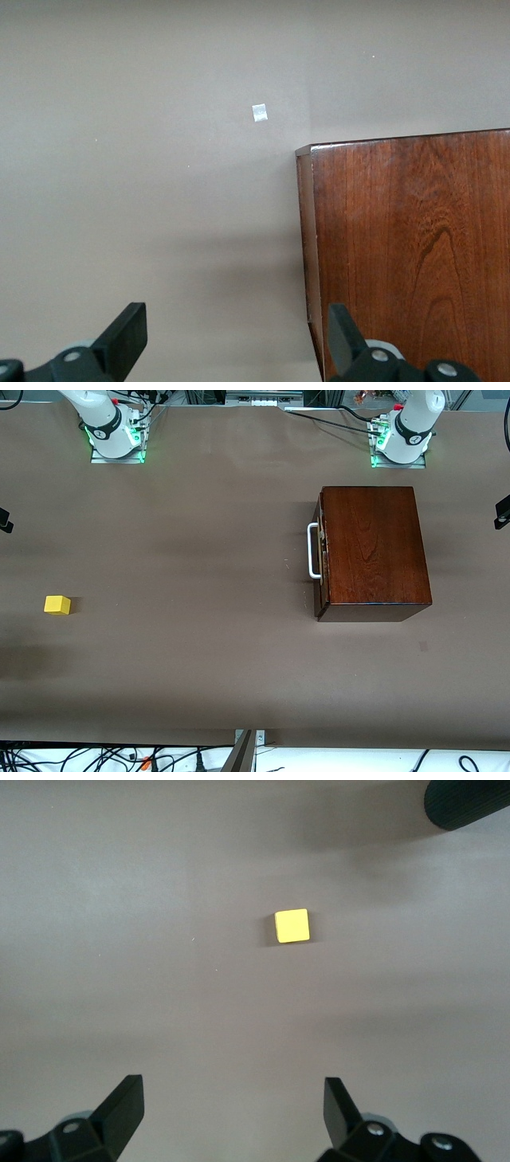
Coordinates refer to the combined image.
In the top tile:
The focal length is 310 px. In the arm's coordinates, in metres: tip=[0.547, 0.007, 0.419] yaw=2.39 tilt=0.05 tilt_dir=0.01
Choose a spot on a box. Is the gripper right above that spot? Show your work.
Box: pixel (414, 246)
Spot straight below the gripper: (260, 200)
Error right in the picture ≈ 0.195 m
Error up in the picture ≈ -0.034 m
Picture right, in the arm's axes = (cos(yaw), sin(yaw)) = (cos(2.39), sin(2.39)) = (-0.731, 0.683)
Picture up, in the arm's axes = (-sin(yaw), cos(yaw)) = (-0.683, -0.731)
Move = error right × picture right + error up × picture up = 0.195 × (-0.731, 0.683) + (-0.034) × (-0.683, -0.731) = (-0.119, 0.158) m
Goal = tip + move = (0.547, 0.007) + (-0.119, 0.158) = (0.428, 0.165) m
Length of the move = √((-0.119)² + 0.158²) = 0.198 m
Lined up (within 0.02 m)? 0.198 ≥ 0.02, so no
